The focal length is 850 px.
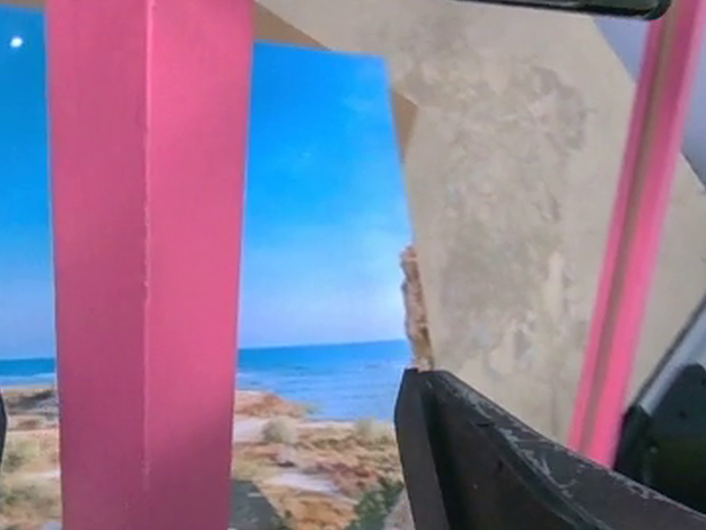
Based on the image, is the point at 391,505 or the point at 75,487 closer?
the point at 75,487

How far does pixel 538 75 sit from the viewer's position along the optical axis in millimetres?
683

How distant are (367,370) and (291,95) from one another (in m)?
0.180

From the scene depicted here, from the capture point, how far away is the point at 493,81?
65.2cm

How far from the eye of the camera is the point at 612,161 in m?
0.709

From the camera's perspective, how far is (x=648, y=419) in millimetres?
646

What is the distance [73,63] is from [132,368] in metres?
0.042

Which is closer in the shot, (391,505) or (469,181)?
(391,505)

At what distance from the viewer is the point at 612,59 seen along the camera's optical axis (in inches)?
29.25

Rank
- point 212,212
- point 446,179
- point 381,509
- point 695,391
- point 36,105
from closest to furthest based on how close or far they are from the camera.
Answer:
point 212,212 → point 36,105 → point 381,509 → point 446,179 → point 695,391

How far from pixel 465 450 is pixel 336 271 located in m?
0.404

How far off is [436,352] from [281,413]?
0.408 feet

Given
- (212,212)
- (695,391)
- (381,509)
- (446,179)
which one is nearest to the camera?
(212,212)

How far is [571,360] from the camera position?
625 millimetres

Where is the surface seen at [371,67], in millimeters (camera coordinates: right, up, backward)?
(11, 135, -582)

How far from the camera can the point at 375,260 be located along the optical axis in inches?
21.39

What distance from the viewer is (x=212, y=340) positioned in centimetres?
12.3

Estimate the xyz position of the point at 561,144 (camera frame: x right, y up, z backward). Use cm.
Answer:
(16.0, 9.4, -67.8)

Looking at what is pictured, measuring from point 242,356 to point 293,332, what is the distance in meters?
0.037

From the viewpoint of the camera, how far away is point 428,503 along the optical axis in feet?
0.460

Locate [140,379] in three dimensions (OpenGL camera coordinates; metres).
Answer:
(-0.030, -0.016, -0.116)

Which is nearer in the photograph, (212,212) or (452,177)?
(212,212)
